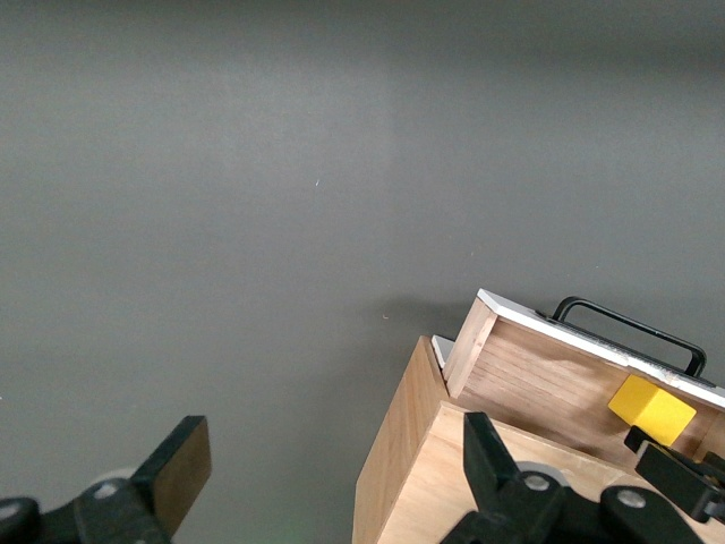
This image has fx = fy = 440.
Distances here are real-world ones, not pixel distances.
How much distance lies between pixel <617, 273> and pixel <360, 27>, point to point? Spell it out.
Forty-seven centimetres

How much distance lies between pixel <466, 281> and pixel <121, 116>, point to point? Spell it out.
Fifty-one centimetres

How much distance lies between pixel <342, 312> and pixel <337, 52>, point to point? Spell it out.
Thirty-four centimetres

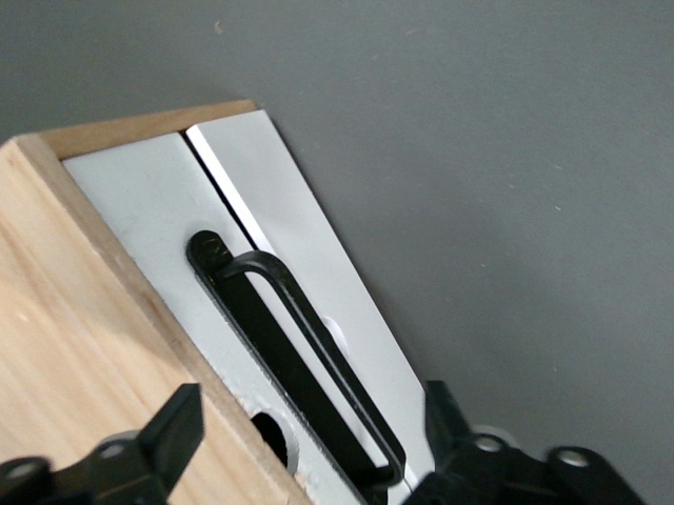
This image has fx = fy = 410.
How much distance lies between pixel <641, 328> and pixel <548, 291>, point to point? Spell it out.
Eight centimetres

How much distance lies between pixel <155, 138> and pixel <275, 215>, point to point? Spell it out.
Nine centimetres

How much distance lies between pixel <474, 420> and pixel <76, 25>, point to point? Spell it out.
Fifty-one centimetres

